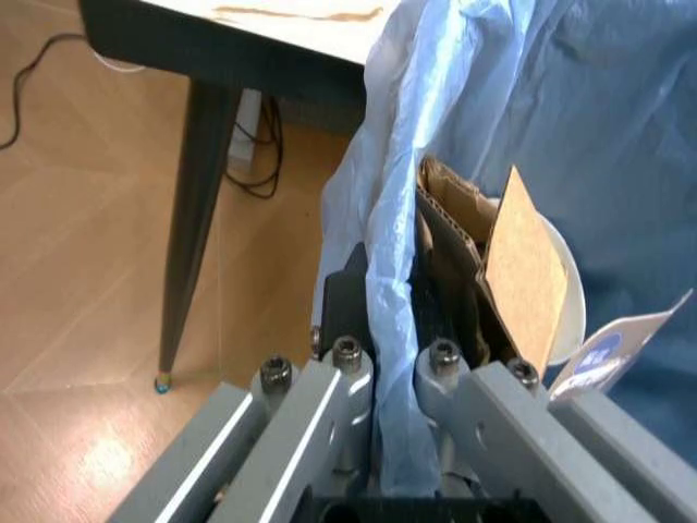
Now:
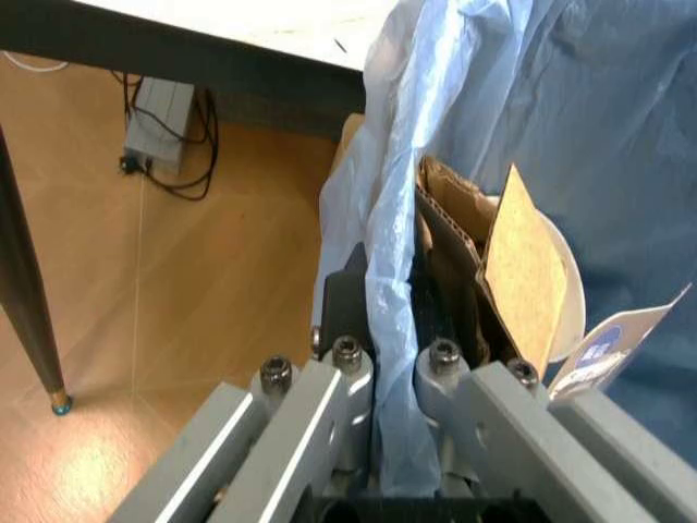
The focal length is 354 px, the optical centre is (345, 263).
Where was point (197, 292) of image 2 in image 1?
[272, 285]
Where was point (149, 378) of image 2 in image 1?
[234, 363]
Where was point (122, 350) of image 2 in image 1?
[210, 336]
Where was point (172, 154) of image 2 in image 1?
[245, 153]
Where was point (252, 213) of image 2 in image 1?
[315, 212]
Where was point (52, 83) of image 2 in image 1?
[136, 83]
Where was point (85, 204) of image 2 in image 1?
[170, 198]
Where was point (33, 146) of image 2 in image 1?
[123, 143]
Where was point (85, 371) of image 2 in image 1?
[180, 354]
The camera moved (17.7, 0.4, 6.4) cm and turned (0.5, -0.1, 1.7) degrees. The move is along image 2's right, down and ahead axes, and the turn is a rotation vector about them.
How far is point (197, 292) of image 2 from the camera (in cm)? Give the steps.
Same point in image 1: (272, 285)
Lens distortion: small
With the camera's turn undone = (272, 285) rotated by (-0.5, 0.1, -1.7) degrees = (273, 290)
Parallax in x = 273 − 197 = 76 px
Pixels from centre = 273 − 345 = -72 px
Depth = (focal length × move right − pixels from centre × move ahead) / parallax = (354 × 17.7 − (-72) × 6.4) / 76 = (6265.8 − (-460.8)) / 76 = 6726.6 / 76 = 88.5 cm
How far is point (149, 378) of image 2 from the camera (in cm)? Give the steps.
Same point in image 1: (234, 363)
Lens distortion: small, but non-square pixels can throw off triangulation
Estimated depth ≈ 78.0 cm
